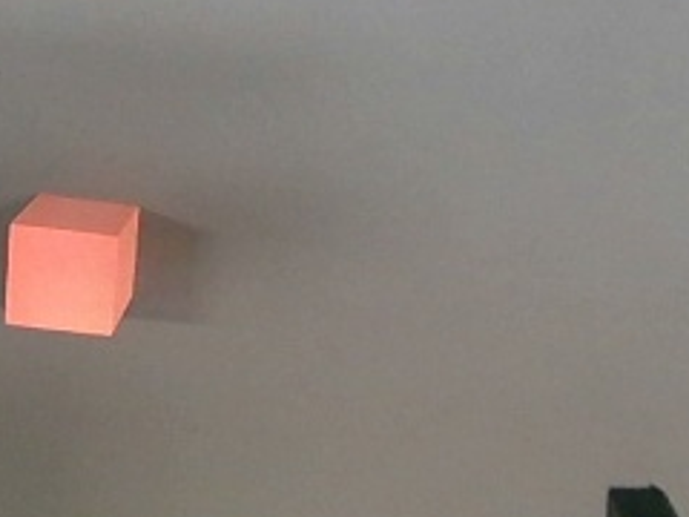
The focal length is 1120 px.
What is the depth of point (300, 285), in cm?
68.8
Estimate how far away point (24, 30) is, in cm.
66.1
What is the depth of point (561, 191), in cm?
66.9
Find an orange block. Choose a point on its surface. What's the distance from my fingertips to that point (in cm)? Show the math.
Where the fingertips would meet: at (281, 509), depth ≈ 16.4 cm
Orange block: at (70, 285), depth ≈ 62.9 cm
Forward = object depth - fingertip depth = 62.9 - 16.4 = 46.5 cm
Right of the fingertips ≈ -15.0 cm
Down from the fingertips ≈ 4.3 cm
Total distance = √(forward² + right² + down²) = √(46.5² + (-15.0)² + 4.3²) = 49.0 cm
